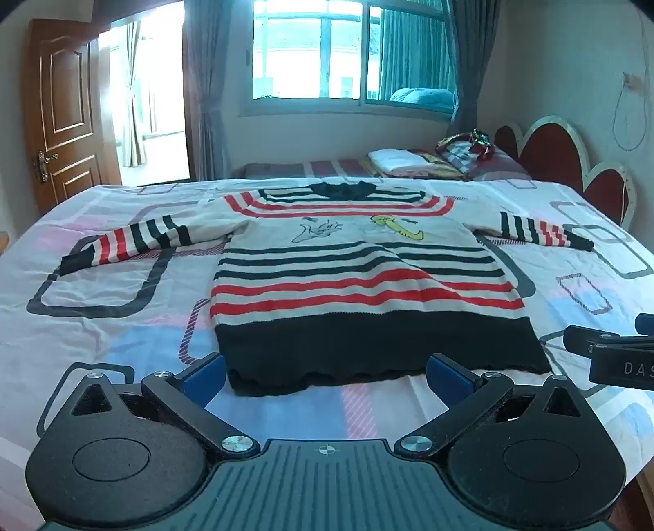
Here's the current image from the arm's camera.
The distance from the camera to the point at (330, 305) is 15.0 inches.
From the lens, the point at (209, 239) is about 20.3 inches away.
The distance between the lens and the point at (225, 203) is 25.2 inches.
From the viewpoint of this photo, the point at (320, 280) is 16.8 inches away.
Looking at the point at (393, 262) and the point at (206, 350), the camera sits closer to the point at (206, 350).
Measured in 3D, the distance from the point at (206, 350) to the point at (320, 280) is 7.2 inches.
